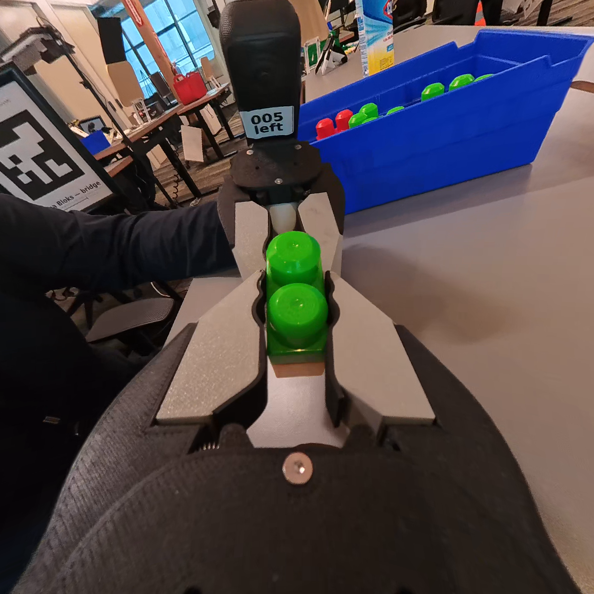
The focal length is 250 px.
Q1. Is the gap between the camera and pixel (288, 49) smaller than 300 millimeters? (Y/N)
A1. Y

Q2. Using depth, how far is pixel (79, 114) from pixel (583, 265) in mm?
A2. 5328

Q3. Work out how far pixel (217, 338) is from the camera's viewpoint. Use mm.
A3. 86

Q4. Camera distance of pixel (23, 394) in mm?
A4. 299

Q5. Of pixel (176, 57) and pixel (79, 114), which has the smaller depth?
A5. pixel (79, 114)

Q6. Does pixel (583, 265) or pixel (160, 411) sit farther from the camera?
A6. pixel (583, 265)

